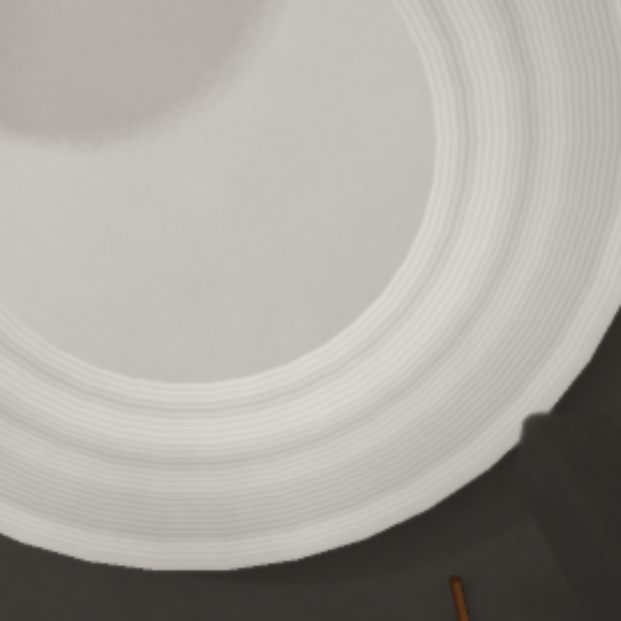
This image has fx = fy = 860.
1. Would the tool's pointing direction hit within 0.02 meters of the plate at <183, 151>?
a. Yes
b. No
a.
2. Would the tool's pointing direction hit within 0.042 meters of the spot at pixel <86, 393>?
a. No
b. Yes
a.
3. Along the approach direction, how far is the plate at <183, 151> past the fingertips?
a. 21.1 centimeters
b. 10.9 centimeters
b.
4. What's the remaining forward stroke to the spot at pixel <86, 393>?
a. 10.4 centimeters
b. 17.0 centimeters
a.
